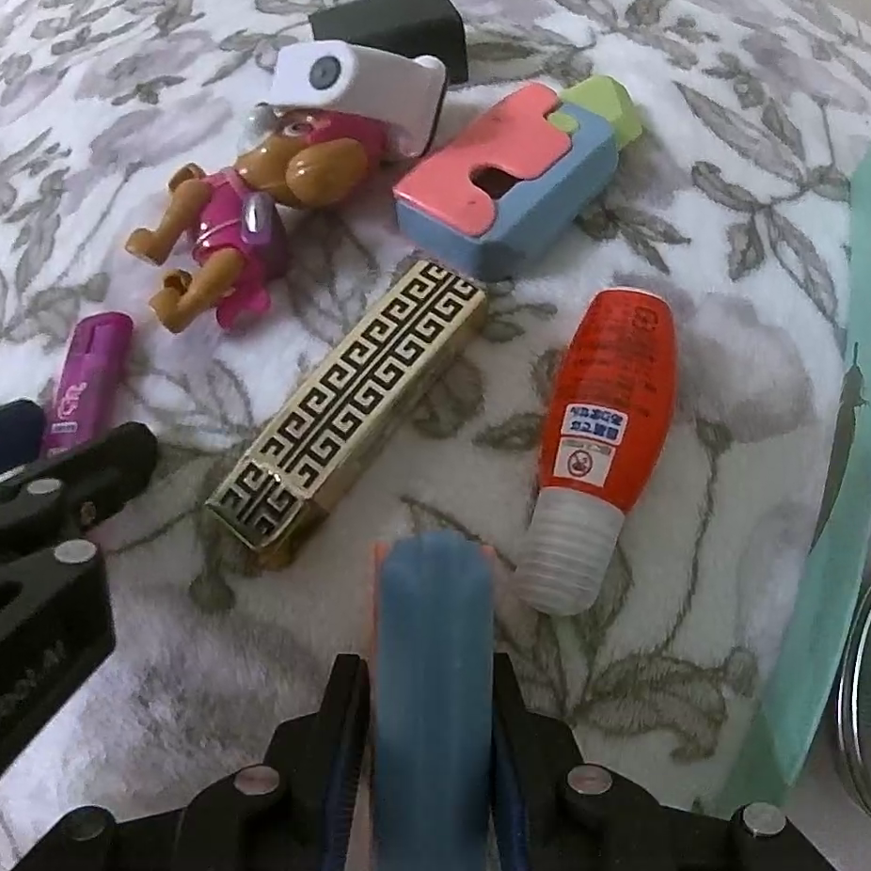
Which half of the photo should I crop off to keep the part of the teal-rimmed white tray at 867,347, right or left? left
Which side of the pink-blue puzzle block at 515,168, left or right in the image, would need padding to protect it from a sideways knock against the lighter at 83,383? left
A bar sliding in from the left side of the image would reach which one last, the toy dog at 243,225 or the pink-blue puzzle block at 515,168? the pink-blue puzzle block
To put the orange glue bottle at 599,441 dead centre, is aiming the camera a bit more to the right the correct fix? yes
Cutting away the image from the bottom up, is the black charger at 393,26 gone before the toy dog at 243,225? no
